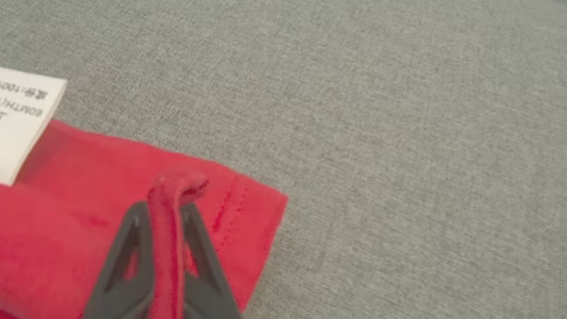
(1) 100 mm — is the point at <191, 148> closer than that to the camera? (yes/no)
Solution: No.
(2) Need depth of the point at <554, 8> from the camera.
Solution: 313 mm.
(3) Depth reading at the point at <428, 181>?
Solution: 196 mm.
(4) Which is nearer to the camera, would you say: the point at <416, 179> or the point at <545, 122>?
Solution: The point at <416, 179>.
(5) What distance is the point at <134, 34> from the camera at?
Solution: 205 mm.
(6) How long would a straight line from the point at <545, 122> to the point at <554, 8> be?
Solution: 112 mm.
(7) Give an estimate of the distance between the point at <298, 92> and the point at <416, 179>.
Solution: 54 mm.
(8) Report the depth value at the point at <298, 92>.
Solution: 207 mm.
